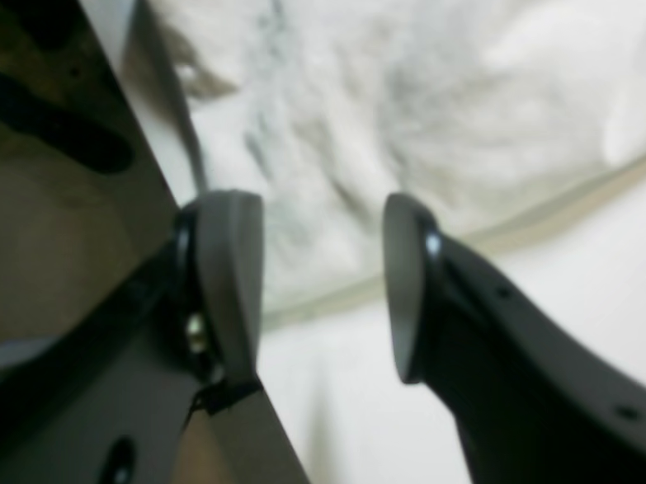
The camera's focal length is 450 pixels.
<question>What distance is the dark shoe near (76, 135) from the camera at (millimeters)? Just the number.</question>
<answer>987</answer>
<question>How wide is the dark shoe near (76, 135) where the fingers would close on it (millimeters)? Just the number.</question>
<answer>94</answer>
